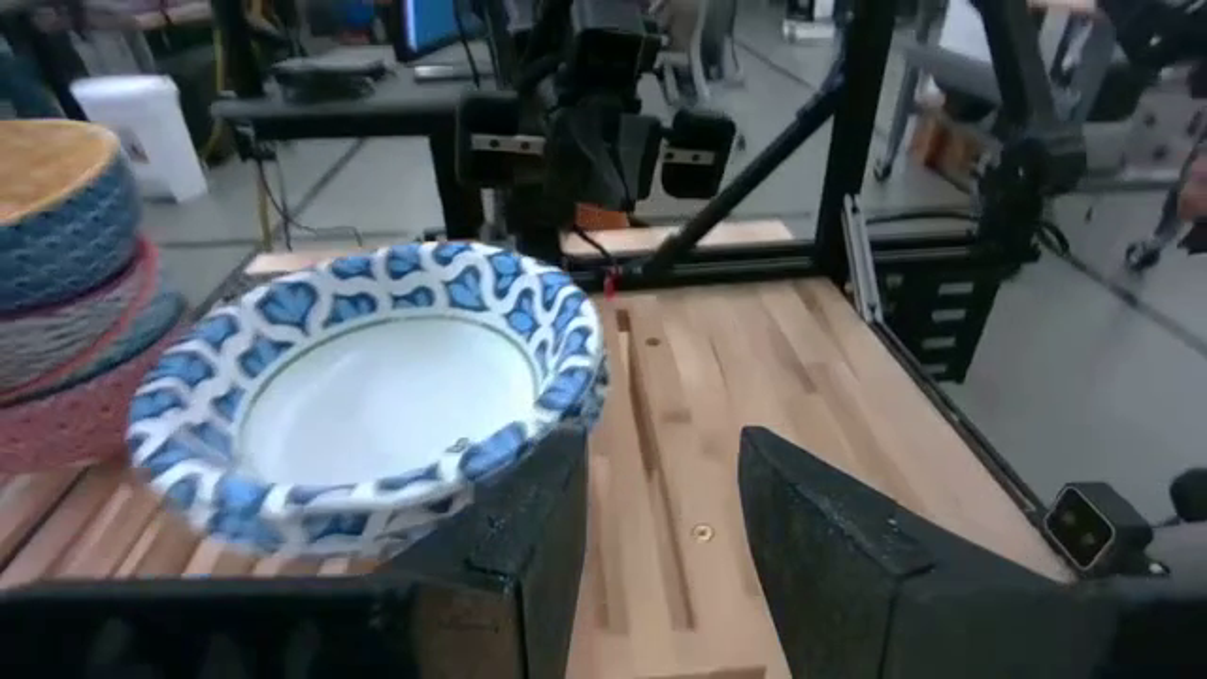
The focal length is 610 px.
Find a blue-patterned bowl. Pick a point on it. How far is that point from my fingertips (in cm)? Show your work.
Where the fingertips would meet: pixel (665, 452), depth ≈ 11.0 cm
Blue-patterned bowl: pixel (359, 389), depth ≈ 30.1 cm
Ahead = object depth - fingertip depth = 30.1 - 11.0 = 19.1 cm
Right of the fingertips ≈ -13.3 cm
Down from the fingertips ≈ 0.3 cm
Straight-line distance = √(ahead² + right² + down²) = √(19.1² + (-13.3)² + 0.3²) = 23.3 cm
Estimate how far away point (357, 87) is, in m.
1.082
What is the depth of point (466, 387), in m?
0.298
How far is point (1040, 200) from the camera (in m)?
0.769
